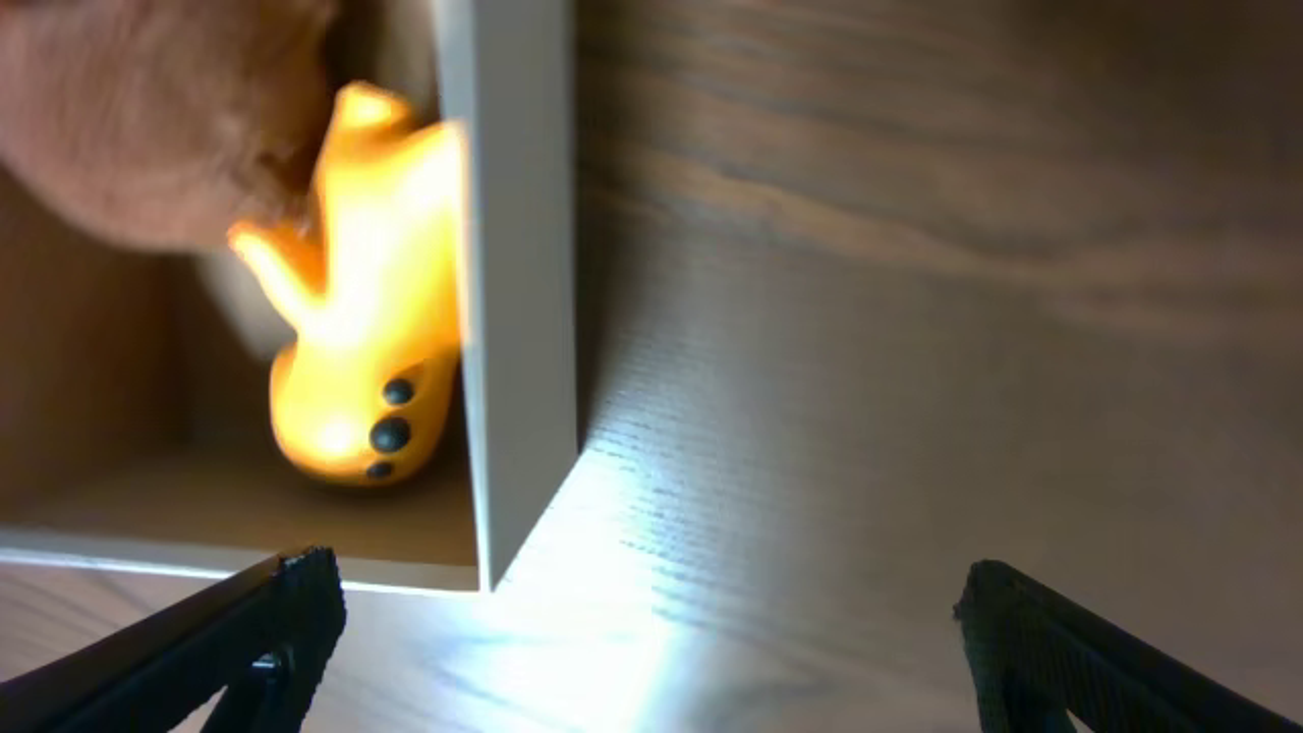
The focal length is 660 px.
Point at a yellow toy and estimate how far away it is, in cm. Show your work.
Location: (359, 286)
Opposite edges: (338, 480), (352, 83)
Apparent span = sqrt((352 - 338)^2 + (480 - 83)^2) = 397 px
Physical span ≈ 13.0 cm
Distance = focal length * physical span / apparent span = 660 * 13.0 / 397 = 21.6 cm
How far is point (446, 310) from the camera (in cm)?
22.0
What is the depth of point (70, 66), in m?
0.177
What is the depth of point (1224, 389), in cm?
23.7
